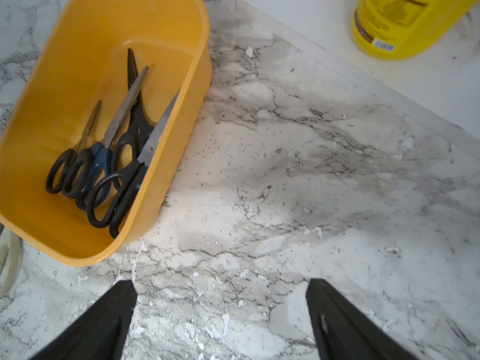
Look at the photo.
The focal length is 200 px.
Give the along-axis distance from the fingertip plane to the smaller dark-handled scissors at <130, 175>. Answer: 11.6 cm.
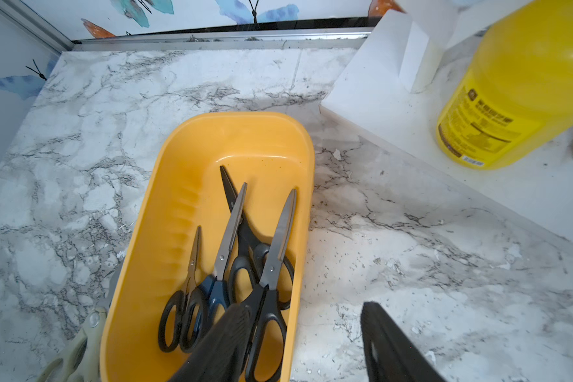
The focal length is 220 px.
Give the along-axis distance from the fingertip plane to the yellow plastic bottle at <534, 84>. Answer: 6.4 cm.
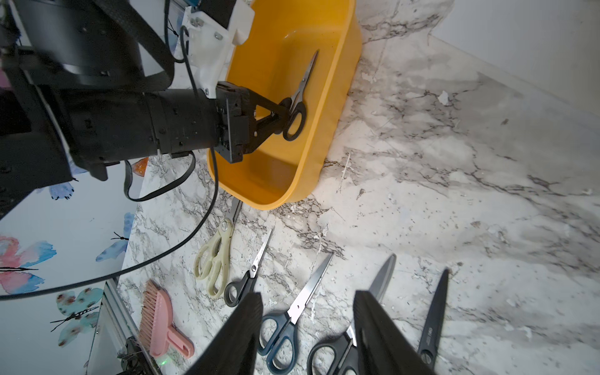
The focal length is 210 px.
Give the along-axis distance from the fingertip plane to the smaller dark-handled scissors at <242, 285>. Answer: 15.4 cm.
